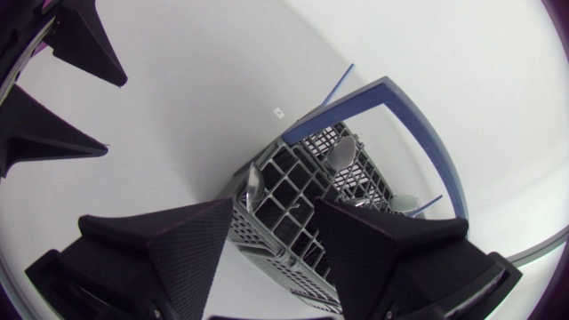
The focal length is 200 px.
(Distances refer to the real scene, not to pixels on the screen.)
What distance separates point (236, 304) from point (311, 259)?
0.139 metres

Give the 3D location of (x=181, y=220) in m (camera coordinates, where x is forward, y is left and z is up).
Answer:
(0.064, 0.034, -0.026)

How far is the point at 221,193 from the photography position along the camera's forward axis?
0.766 ft

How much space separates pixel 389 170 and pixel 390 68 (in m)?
0.301

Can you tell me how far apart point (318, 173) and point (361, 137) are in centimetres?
33.7

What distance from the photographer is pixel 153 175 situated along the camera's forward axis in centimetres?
19.8

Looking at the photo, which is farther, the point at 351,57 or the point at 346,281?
the point at 351,57

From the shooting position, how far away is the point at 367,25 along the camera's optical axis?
462 mm

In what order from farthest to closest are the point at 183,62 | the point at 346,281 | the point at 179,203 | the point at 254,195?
the point at 183,62 → the point at 179,203 → the point at 254,195 → the point at 346,281

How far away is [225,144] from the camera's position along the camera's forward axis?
0.262 metres

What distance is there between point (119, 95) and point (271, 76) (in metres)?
0.263

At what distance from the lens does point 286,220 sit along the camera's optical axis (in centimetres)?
13.3

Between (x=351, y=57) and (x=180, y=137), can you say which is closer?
(x=180, y=137)

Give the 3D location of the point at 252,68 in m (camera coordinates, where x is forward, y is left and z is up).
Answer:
(0.343, 0.044, 0.148)

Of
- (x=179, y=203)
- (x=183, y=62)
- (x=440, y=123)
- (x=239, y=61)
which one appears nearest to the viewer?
(x=179, y=203)

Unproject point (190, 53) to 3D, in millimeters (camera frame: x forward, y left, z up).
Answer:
(284, 140, 157)

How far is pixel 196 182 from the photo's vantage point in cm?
22.3

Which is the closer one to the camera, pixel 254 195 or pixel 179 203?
pixel 254 195

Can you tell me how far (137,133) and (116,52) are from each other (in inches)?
6.07

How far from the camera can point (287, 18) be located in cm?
50.5

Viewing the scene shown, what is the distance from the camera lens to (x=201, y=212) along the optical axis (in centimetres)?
7.8

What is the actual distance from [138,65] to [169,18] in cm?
13.9

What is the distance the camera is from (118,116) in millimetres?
193
